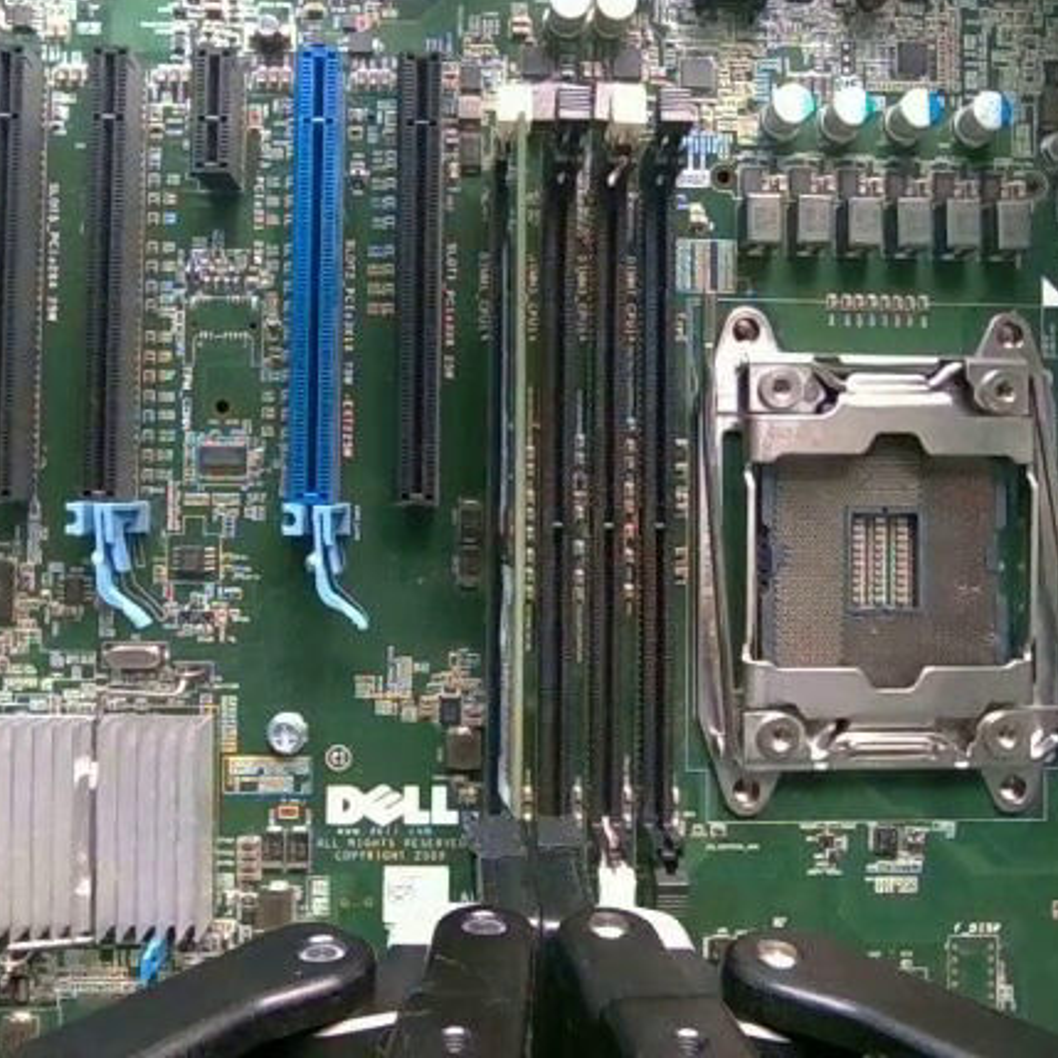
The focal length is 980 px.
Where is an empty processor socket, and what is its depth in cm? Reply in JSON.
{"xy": [886, 543], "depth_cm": 20.0}
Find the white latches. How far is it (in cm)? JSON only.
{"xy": [622, 112], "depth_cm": 18.4}
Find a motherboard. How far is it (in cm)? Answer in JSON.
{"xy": [225, 405], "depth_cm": 19.8}
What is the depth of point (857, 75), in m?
0.205
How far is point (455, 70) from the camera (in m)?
0.203
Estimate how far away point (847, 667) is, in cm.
19.8
